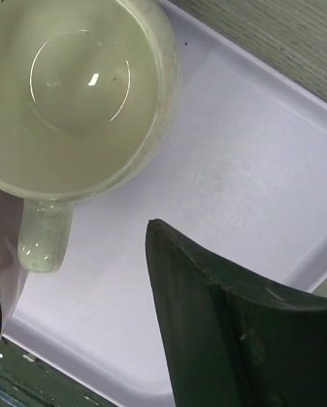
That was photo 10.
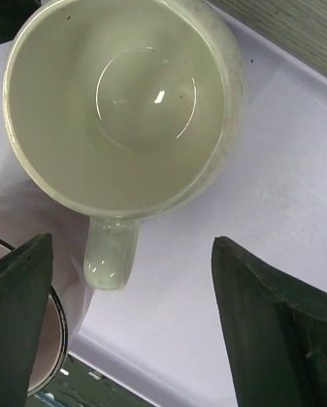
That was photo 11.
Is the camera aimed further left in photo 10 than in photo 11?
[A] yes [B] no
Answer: B
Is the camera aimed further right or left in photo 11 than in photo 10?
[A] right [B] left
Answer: B
